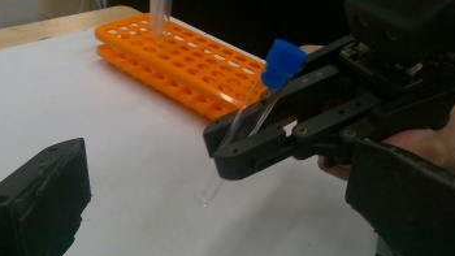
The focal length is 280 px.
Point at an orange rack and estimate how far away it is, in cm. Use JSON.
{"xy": [199, 70], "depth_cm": 34.2}
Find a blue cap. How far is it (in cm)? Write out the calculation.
Location: (285, 59)
Opposite edges: (266, 58), (293, 73)
Size in pixels = √((293 - 266)² + (73 - 58)²) = 31 px
True size ≈ 1.5 cm
Distance = focal length × true size / size in pixels = 280 × 1.5 / 31 = 13.5 cm
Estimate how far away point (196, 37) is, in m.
0.414
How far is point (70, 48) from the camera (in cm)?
41.6
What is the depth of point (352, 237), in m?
0.262
